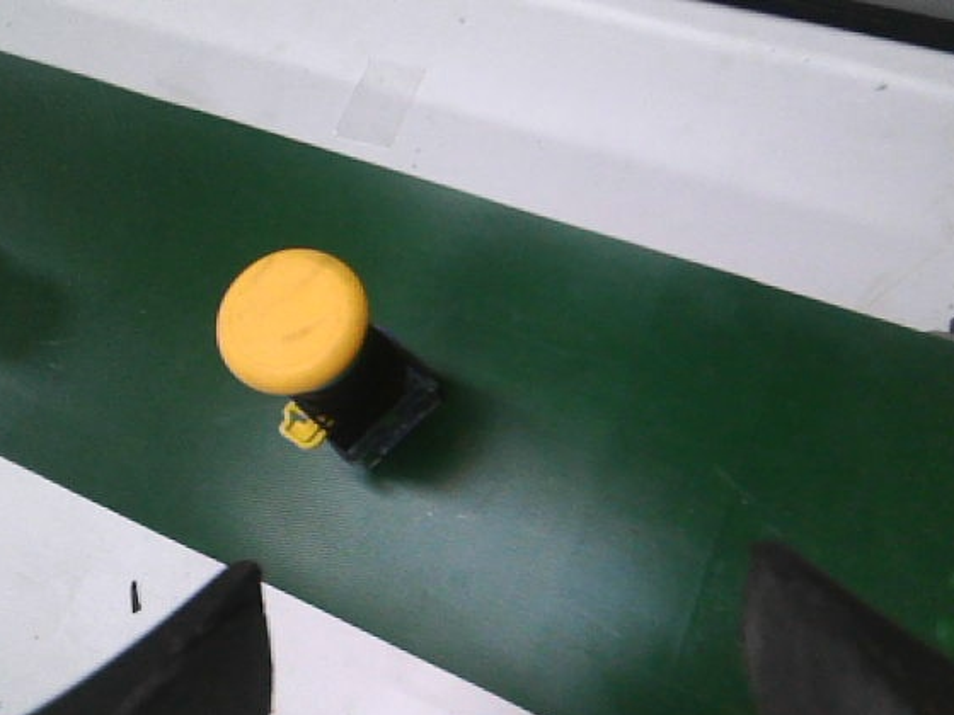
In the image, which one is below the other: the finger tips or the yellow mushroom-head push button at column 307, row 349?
the finger tips
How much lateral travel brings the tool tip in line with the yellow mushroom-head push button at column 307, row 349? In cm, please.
left: 4.7 centimeters
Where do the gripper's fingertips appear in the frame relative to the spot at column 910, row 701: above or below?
above
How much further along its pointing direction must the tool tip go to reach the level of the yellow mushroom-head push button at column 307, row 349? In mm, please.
approximately 84 millimeters
